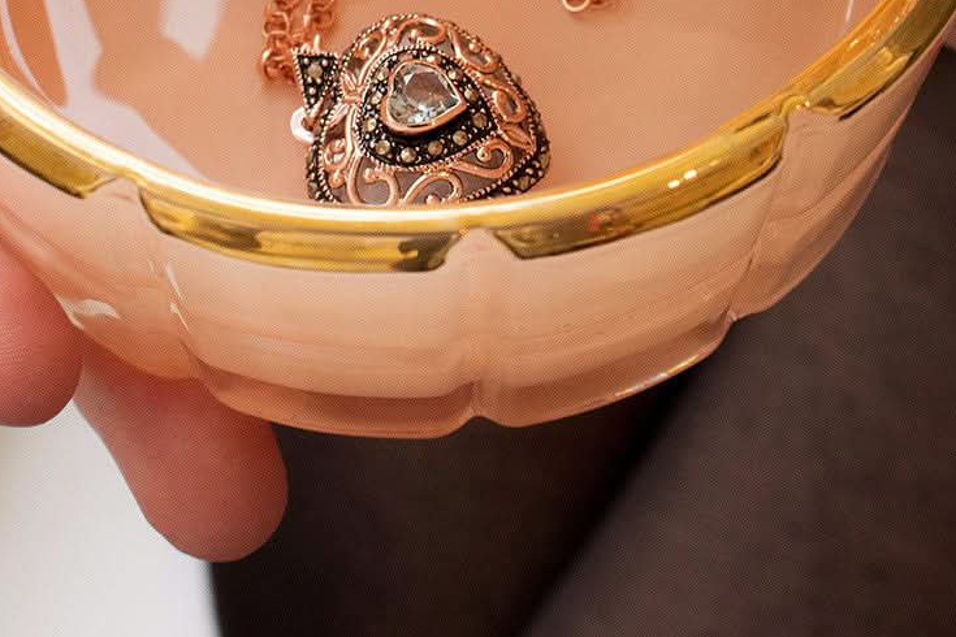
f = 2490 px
Give me the direct distance from the ornate filigree pendant at pixel (x=416, y=117) to the necklace at pixel (x=427, y=60). Report lengths in centimetres.
=> ~0.7 centimetres.
Does the surface at (x=510, y=216) or the necklace sit farther from the camera?
=> The necklace.
Nearer to camera: the ornate filigree pendant at pixel (x=416, y=117), or the surface at (x=859, y=455)?
=> The ornate filigree pendant at pixel (x=416, y=117).
what is distance of the surface at (x=719, y=63) to the camera
Report lengths in centimetres.
=> ~26.4 centimetres.
